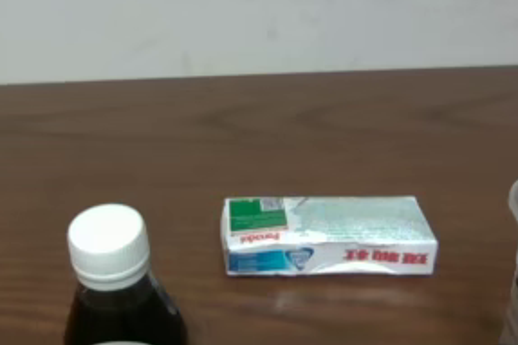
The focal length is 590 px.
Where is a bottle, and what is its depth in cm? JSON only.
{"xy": [127, 338], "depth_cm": 23.3}
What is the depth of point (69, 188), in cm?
45.0
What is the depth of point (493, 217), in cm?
38.2
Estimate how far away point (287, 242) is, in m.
0.33
